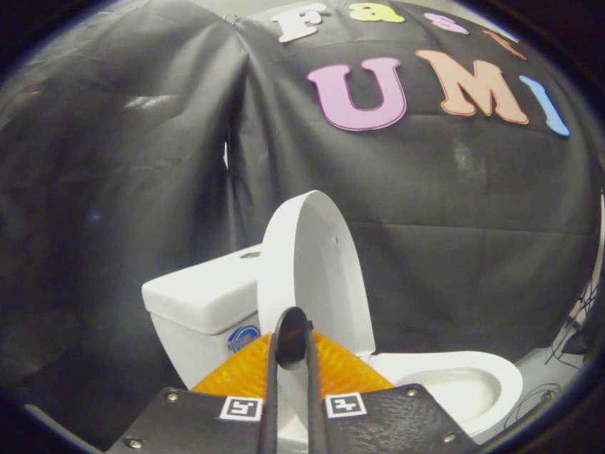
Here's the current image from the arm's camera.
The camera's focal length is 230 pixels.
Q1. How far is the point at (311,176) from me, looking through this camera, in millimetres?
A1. 770 millimetres

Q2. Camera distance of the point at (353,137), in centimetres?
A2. 70.2 centimetres

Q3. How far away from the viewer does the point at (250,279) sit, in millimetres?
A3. 211 millimetres

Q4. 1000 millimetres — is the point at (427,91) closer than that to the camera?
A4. yes

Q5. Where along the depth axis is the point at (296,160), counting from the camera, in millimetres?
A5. 768 millimetres

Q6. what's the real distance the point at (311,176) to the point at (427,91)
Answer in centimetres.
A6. 53.3 centimetres

